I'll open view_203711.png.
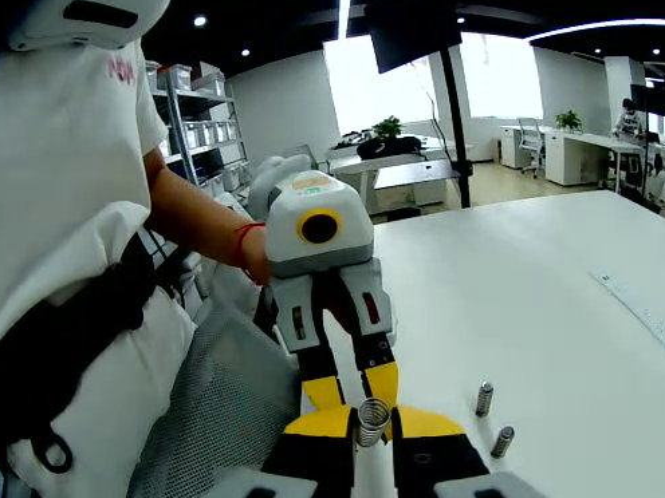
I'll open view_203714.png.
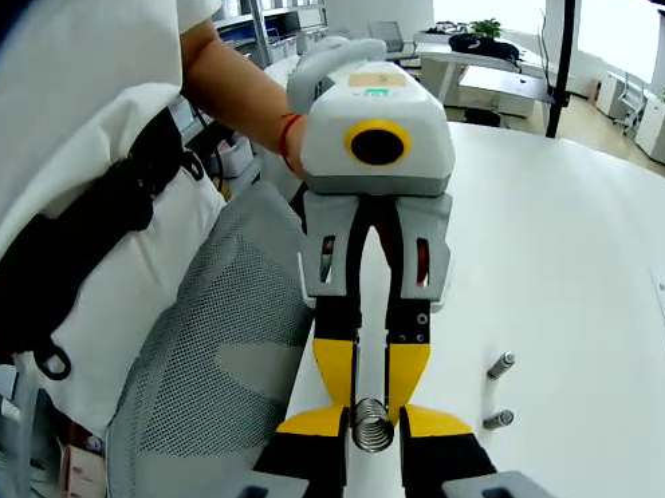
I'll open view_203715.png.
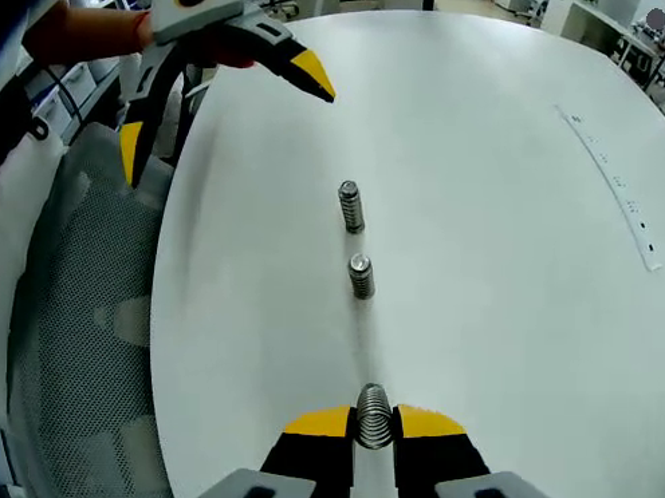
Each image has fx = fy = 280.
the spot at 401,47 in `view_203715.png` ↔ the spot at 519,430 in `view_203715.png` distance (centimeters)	56.6
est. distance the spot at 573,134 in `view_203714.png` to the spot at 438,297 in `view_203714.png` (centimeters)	319.8
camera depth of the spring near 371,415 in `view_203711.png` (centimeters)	10.8
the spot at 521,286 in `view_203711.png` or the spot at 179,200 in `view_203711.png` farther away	spot at 521,286 in `view_203711.png`
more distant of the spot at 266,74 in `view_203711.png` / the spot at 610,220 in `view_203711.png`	spot at 266,74 in `view_203711.png`
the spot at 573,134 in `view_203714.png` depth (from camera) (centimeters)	193.1
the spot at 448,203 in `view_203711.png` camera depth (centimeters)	289.6
